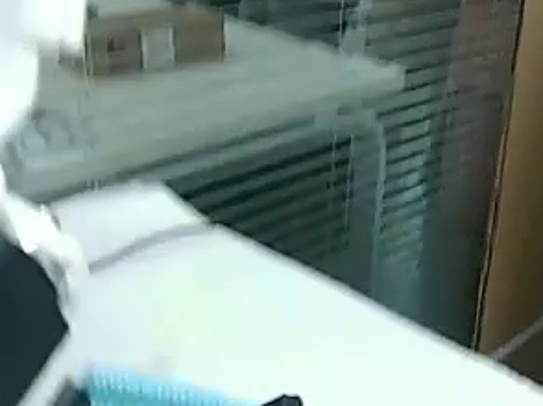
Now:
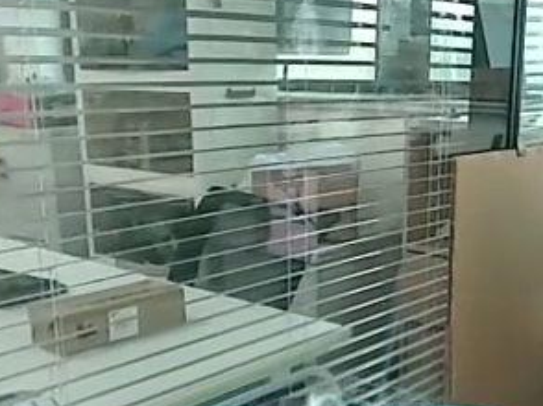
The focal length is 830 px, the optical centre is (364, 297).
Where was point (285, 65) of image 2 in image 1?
out of view
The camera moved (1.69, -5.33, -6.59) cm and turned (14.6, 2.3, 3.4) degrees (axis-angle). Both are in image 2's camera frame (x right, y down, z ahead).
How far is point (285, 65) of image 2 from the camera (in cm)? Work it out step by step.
In image 1: out of view, so can't triangulate
Depth ≈ 100.5 cm
